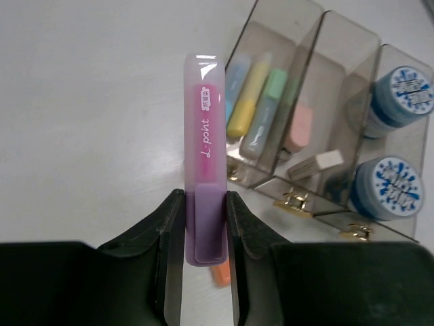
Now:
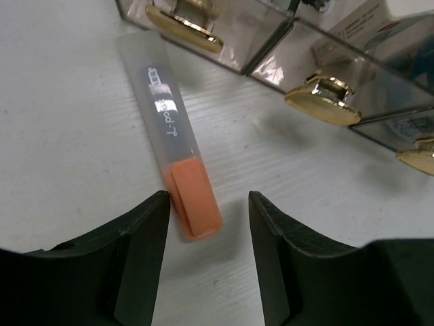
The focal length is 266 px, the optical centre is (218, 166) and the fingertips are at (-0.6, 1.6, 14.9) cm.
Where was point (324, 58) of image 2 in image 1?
[296, 176]
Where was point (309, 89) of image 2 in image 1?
[284, 201]
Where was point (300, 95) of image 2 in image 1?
[280, 204]
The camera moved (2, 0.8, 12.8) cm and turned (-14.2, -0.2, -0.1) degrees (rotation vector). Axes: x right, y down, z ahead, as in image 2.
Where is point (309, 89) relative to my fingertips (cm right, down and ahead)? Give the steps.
Same point in image 1: (284, 201)
Lens distortion: small
With the camera's turn undone = (284, 201) rotated by (14.2, 0.2, 0.1) degrees = (285, 135)
Disparity in y = 135 - 89 = 46 px
Pixels from centre = 135 - 166 = -31 px
Depth = (focal length * move down - pixels from centre * move ahead) / disparity = (266 * 0.8 - (-31) * 12.8) / 46 = (212.8 - (-396.8)) / 46 = 609.6 / 46 = 13.3 cm
Right of the camera = (x - centre x) * depth / focal length = (309 - 218) * 13.3 / 266 = 4.5 cm
Down from the camera = (y - centre y) * depth / focal length = (89 - 166) * 13.3 / 266 = -3.9 cm
From the fingertips = (right, down, depth) - fingertips = (4.5, -3.9, 13.3) - (-0.6, 1.6, 14.9) = (5.1, -5.5, -1.6) cm
Between the fingers? no
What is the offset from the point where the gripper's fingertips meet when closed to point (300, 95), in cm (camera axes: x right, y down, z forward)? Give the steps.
Same point in image 1: (280, 204)
Lens distortion: small
With the camera's turn undone = (280, 204) rotated by (14.2, 0.2, 0.1) degrees = (281, 138)
Disparity in y = 138 - 95 = 43 px
Pixels from centre = 138 - 166 = -28 px
Depth = (focal length * move down - pixels from centre * move ahead) / disparity = (266 * 0.8 - (-28) * 12.8) / 43 = (212.8 - (-358.4)) / 43 = 571.2 / 43 = 13.3 cm
Right of the camera = (x - centre x) * depth / focal length = (300 - 218) * 13.3 / 266 = 4.1 cm
Down from the camera = (y - centre y) * depth / focal length = (95 - 166) * 13.3 / 266 = -3.6 cm
From the fingertips = (right, down, depth) - fingertips = (4.1, -3.6, 13.3) - (-0.6, 1.6, 14.9) = (4.7, -5.2, -1.6) cm
Between the fingers? no
